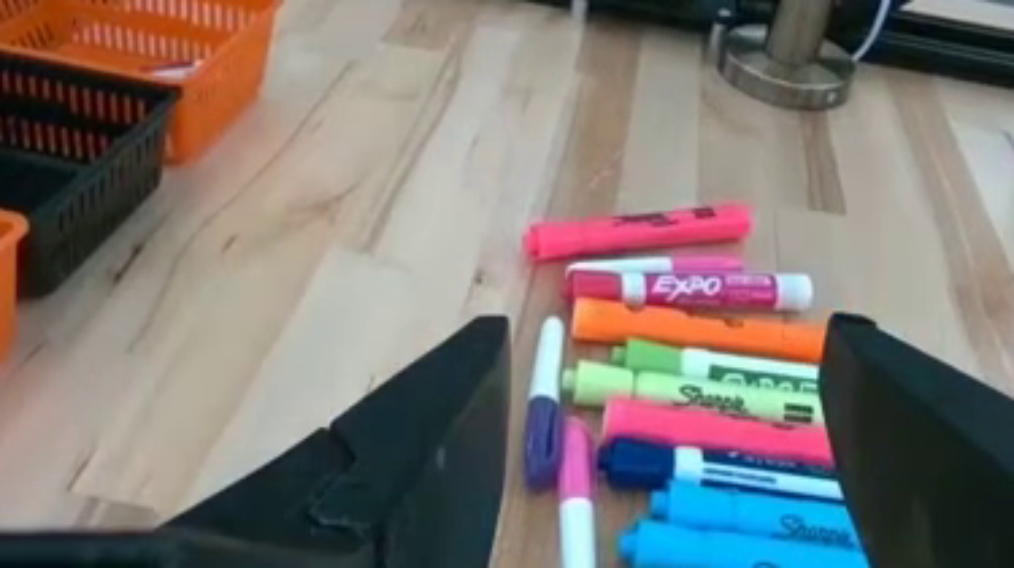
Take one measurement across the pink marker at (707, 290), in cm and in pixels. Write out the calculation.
Physical size ≈ 11.8 cm
Edges: (568, 286), (812, 293)
Size in the image = √((812 - 568)² + (293 - 286)²) = 244 px
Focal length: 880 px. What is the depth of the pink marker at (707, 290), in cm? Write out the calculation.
Depth = focal length × physical size / size in the image = 880 × 11.8 / 244 = 42.6 cm
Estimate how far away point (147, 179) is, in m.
0.411
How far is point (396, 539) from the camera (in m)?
0.062
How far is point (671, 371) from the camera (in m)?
0.364
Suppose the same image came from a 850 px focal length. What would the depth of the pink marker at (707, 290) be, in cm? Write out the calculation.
Depth = focal length × physical size / size in the image = 850 × 11.8 / 244 = 41.1 cm
